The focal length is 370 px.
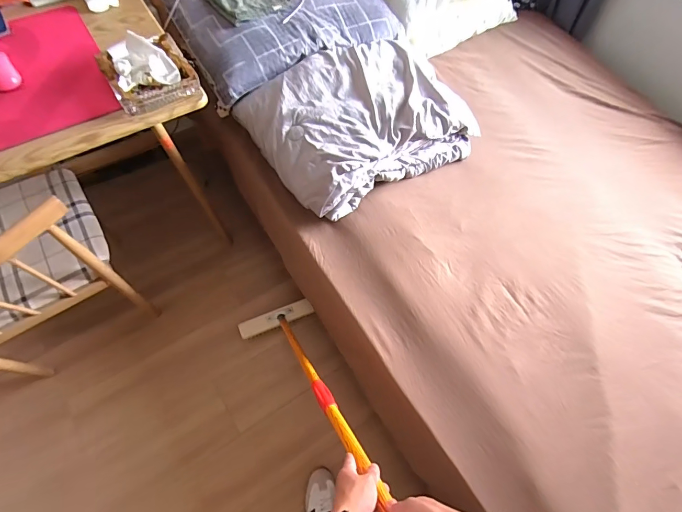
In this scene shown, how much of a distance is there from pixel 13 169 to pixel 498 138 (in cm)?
123.6

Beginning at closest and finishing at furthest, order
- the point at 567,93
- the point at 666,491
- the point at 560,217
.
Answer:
the point at 666,491, the point at 560,217, the point at 567,93

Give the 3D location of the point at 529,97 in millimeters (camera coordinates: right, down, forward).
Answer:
(633, -531, 1252)

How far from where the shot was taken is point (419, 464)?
3.296ft

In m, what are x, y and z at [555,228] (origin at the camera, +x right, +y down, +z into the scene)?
(0.621, -0.079, 1.079)

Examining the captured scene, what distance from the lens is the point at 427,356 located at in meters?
0.909

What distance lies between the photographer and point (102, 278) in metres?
0.971

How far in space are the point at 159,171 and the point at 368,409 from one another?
3.619ft

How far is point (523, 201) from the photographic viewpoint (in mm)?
1100

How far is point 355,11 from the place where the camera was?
1125 mm

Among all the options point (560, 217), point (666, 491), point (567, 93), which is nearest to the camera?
point (666, 491)

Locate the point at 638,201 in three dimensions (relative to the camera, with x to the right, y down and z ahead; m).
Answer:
(0.917, -0.168, 1.148)

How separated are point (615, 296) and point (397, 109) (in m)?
0.770

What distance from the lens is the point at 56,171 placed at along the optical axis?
1077mm

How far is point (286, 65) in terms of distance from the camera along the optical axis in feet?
3.403

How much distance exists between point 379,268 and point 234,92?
24.17 inches

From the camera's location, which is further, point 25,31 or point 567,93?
point 567,93

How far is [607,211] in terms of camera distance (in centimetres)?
112.2

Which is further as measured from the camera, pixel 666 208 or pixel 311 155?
pixel 666 208

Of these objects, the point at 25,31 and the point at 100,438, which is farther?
the point at 100,438

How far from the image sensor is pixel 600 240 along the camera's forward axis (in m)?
1.087

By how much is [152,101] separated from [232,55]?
26.4cm

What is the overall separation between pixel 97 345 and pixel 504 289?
1315 mm
